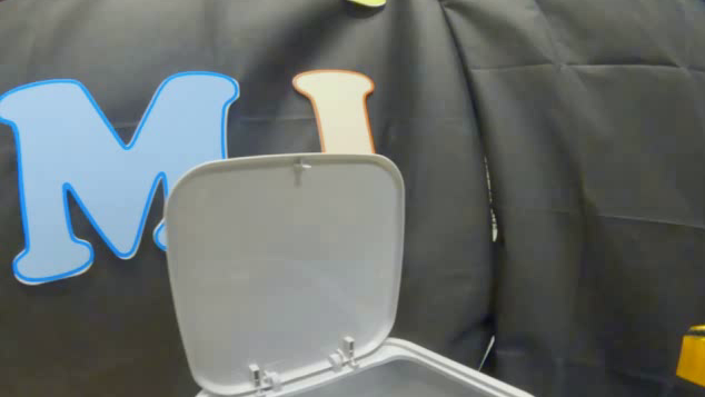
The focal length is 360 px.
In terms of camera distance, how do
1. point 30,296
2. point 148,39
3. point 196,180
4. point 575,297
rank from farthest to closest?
1. point 575,297
2. point 148,39
3. point 30,296
4. point 196,180

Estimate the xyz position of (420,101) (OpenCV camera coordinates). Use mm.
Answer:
(172, -269, 831)

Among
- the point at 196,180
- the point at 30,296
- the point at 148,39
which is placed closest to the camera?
the point at 196,180

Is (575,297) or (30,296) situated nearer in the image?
(30,296)

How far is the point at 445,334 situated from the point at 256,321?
2.178 ft

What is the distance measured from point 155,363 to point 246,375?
313 mm

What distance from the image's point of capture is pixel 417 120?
820 millimetres

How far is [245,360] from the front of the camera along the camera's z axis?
255 mm

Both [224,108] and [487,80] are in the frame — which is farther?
[487,80]

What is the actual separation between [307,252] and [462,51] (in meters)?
0.891

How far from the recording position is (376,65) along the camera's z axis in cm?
82.8

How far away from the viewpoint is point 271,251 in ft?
0.897

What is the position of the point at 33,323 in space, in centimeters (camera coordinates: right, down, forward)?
(-45.8, 18.7, 33.0)

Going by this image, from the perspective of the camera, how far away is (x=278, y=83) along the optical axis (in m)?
0.654

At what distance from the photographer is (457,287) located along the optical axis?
0.813m

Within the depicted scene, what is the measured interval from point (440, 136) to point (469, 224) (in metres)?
0.245

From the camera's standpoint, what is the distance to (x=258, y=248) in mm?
266

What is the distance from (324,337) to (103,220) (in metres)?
0.367

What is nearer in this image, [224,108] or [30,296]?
[30,296]

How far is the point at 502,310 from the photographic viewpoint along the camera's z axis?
2.566 feet

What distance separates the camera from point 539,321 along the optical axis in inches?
26.99

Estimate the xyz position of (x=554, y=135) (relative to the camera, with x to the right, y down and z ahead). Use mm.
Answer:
(467, -182, 715)

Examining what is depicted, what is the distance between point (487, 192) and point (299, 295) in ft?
2.307
